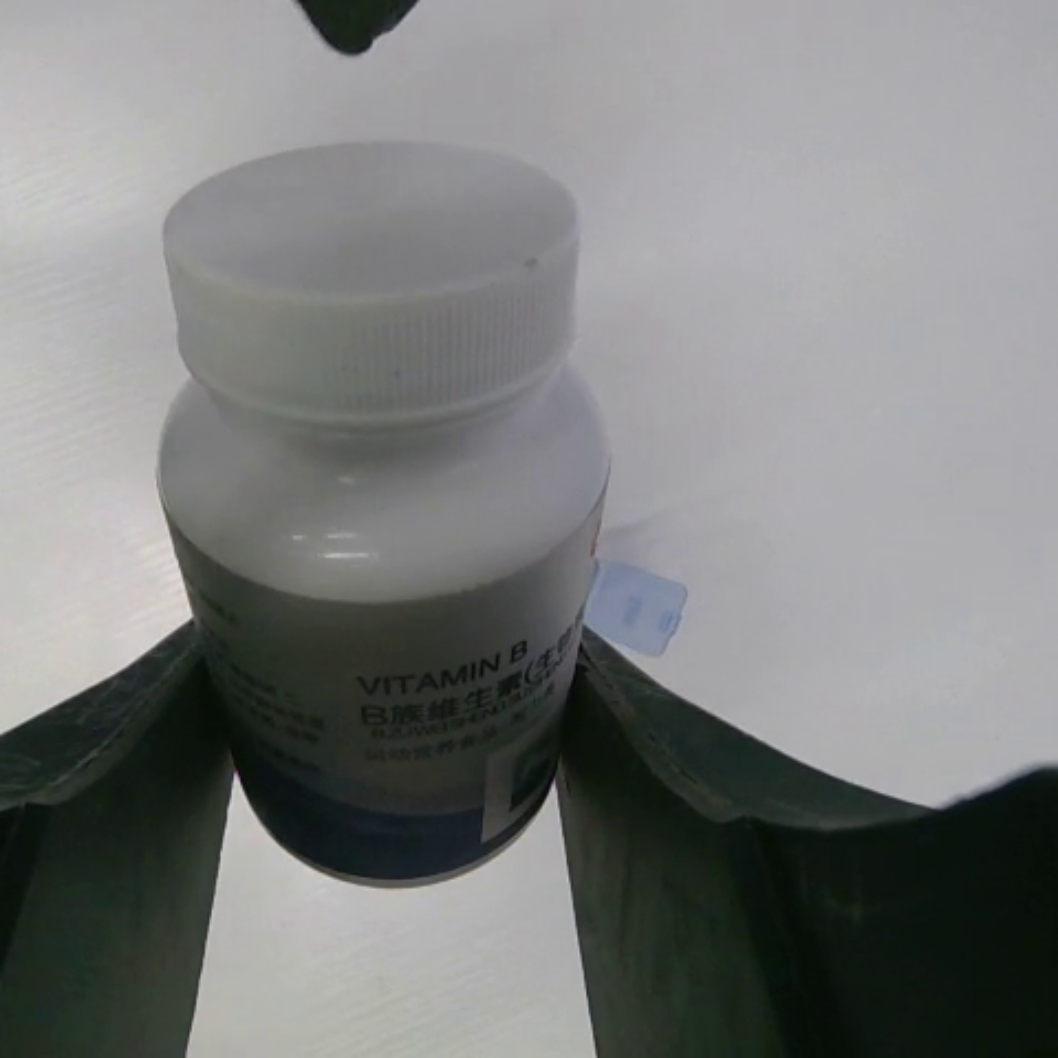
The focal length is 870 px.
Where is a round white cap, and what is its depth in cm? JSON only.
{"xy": [360, 285], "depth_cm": 7.1}
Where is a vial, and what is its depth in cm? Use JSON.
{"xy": [386, 452], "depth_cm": 7.9}
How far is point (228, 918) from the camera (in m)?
0.348
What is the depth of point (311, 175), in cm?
8.9
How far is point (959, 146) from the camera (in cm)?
35.7
